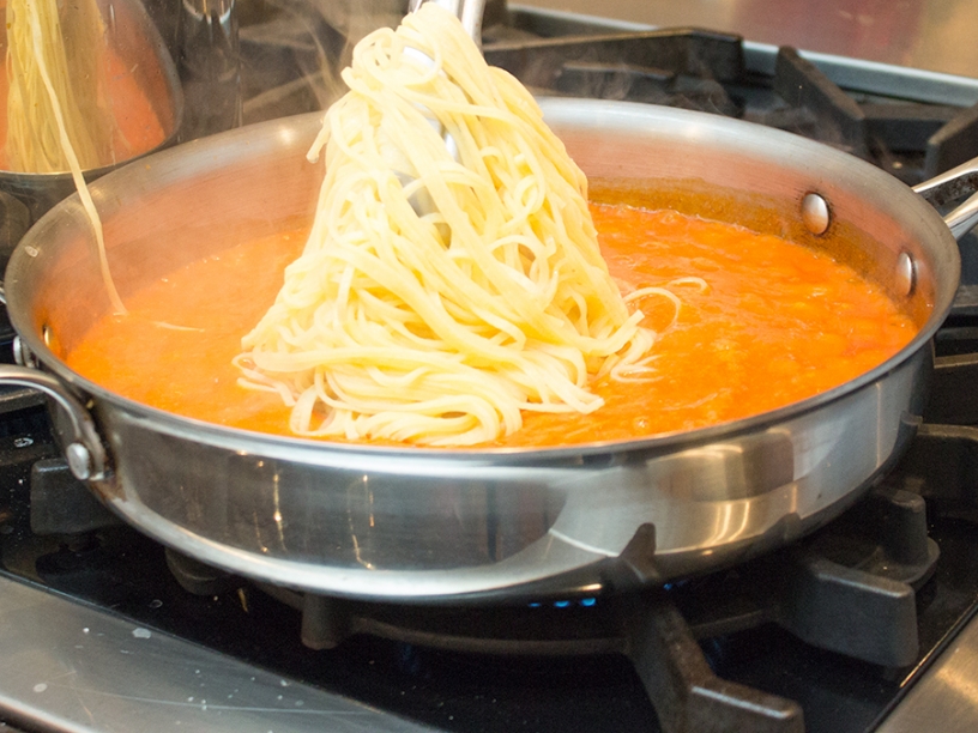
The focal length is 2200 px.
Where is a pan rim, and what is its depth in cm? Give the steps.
Location: (480, 453)
Opposite edges: (18, 332), (955, 285)
Apparent size = sqrt((955 - 18)**2 + (332 - 285)**2) = 938 px
True size ~ 25.7 cm
Depth = focal length * true size / apparent size = 2200 * 25.7 / 938 = 60.3 cm
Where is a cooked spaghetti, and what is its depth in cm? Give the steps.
Location: (441, 261)
Opposite edges: (436, 442), (445, 12)
Apparent size = sqrt((445 - 436)**2 + (442 - 12)**2) = 430 px
True size ~ 14.9 cm
Depth = focal length * true size / apparent size = 2200 * 14.9 / 430 = 76.2 cm
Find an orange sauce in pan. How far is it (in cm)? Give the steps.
Location: (695, 377)
Opposite edges: (66, 357), (910, 317)
Apparent size = sqrt((910 - 66)**2 + (357 - 317)**2) = 845 px
True size ~ 29.9 cm
Depth = focal length * true size / apparent size = 2200 * 29.9 / 845 = 77.8 cm
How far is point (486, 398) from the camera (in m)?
0.72
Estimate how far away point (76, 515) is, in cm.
69.1
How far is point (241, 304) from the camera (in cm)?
80.7
